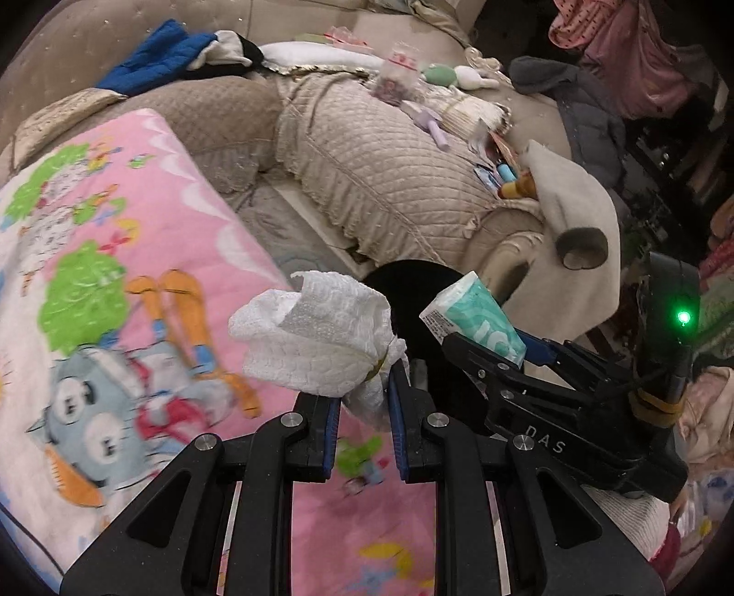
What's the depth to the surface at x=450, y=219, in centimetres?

Around 63.3 cm.

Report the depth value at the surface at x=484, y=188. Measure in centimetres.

Its depth is about 67.5 cm.

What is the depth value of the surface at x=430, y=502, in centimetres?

Around 13.2 cm.

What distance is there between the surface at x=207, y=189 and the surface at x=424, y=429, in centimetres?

Roughly 26.7 cm.

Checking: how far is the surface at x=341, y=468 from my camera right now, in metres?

Estimated at 0.130 m.

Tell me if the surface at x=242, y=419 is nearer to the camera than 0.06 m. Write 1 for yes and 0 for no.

0

